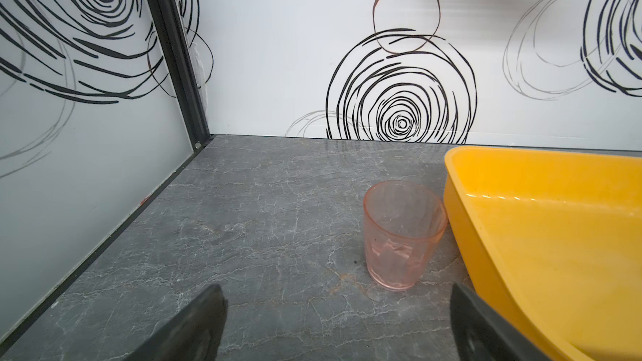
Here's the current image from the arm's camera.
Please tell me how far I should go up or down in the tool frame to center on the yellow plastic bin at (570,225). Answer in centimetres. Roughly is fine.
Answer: 12 centimetres down
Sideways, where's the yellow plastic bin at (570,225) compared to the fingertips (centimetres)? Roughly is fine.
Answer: 29 centimetres right
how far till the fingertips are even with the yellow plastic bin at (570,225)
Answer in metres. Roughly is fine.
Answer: 0.17 metres
